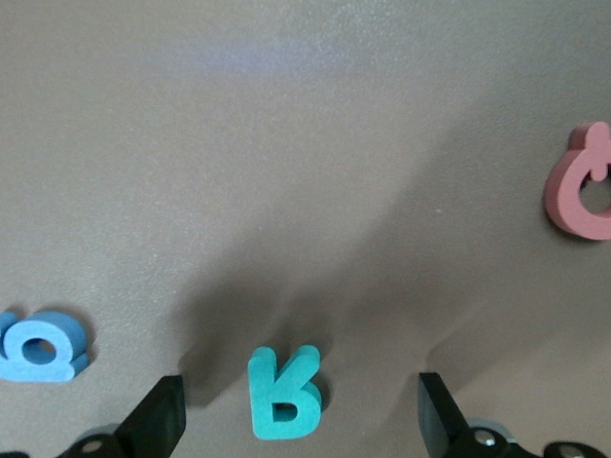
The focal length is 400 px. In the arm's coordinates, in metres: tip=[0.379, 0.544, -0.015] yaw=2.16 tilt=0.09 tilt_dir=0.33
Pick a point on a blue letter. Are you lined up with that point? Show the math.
Blue letter: pixel (286, 402)
Where the gripper would land: (302, 379)
Error right in the picture ≈ -0.004 m
Error up in the picture ≈ 0.004 m
Picture right, in the arm's axes = (cos(yaw), sin(yaw)) = (cos(2.16), sin(2.16)) = (-0.556, 0.831)
Picture up, in the arm's axes = (-sin(yaw), cos(yaw)) = (-0.831, -0.556)
Move = error right × picture right + error up × picture up = -0.004 × (-0.556, 0.831) + 0.004 × (-0.831, -0.556) = (-0.001, -0.006) m
Target = tip + move = (0.379, 0.544) + (-0.001, -0.006) = (0.378, 0.538) m
Distance to move = √((-0.001)² + (-0.006)²) = 0.006 m
Lined up (within 0.02 m)? 0.006 < 0.02, so yes
